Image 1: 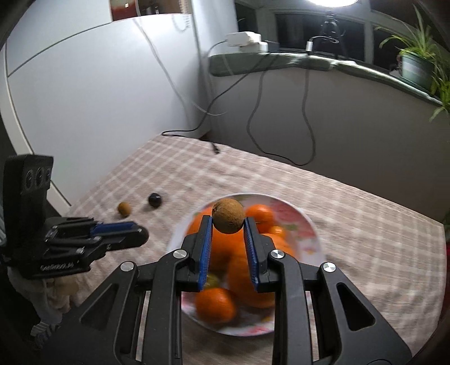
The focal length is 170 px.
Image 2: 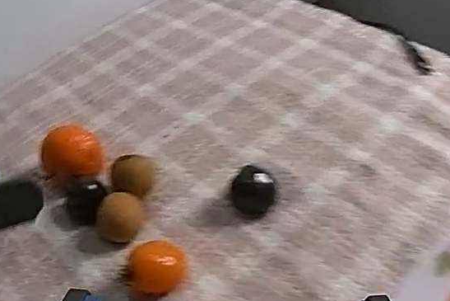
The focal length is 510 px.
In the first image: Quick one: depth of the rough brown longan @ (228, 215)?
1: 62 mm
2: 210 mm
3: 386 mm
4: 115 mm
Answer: 4
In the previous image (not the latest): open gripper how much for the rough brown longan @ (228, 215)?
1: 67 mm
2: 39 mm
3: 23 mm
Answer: 3
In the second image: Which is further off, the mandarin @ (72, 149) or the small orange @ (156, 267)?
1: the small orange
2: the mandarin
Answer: 2
